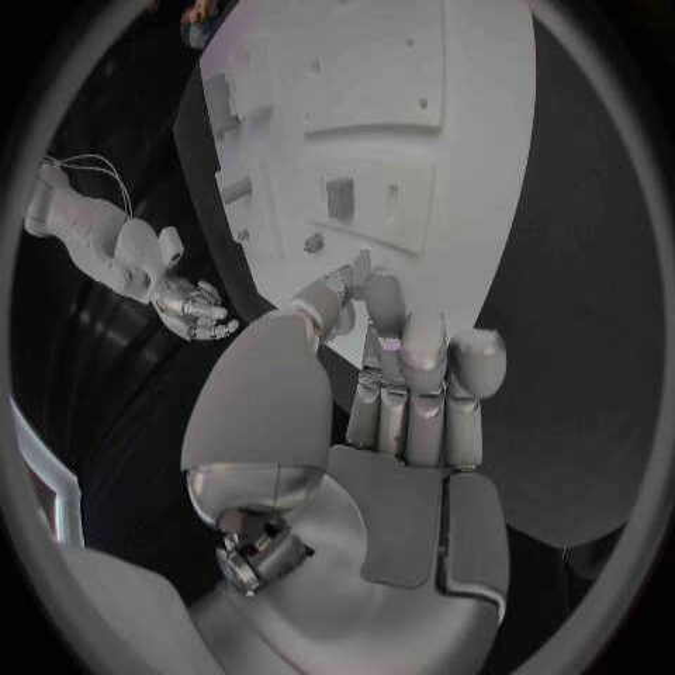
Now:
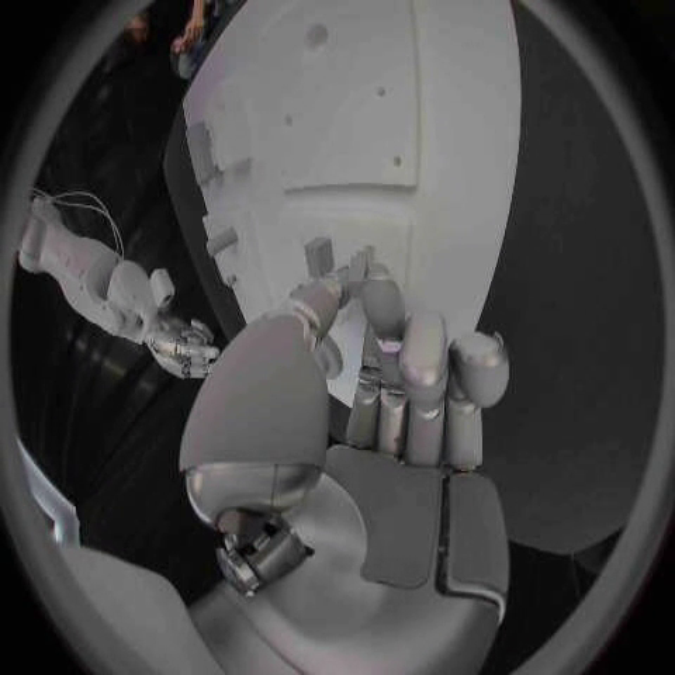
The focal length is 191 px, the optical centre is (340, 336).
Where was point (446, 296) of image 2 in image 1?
[467, 243]
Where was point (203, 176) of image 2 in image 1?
[219, 127]
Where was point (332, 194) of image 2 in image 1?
[356, 138]
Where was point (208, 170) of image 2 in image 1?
[226, 121]
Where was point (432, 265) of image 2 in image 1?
[454, 210]
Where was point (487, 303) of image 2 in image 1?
[507, 255]
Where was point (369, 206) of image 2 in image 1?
[393, 149]
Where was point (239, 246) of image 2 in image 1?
[253, 197]
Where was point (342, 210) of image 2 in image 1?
[365, 152]
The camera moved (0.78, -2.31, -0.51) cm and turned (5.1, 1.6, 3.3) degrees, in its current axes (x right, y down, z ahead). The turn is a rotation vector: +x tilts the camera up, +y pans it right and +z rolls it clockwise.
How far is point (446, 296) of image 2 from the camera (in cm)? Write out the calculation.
Same point in image 1: (467, 243)
Lens distortion: too large to triangulate
Estimated depth ≈ 11.6 cm
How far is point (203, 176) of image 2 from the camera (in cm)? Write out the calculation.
Same point in image 1: (219, 127)
Lens distortion: too large to triangulate
Estimated depth ≈ 16.6 cm
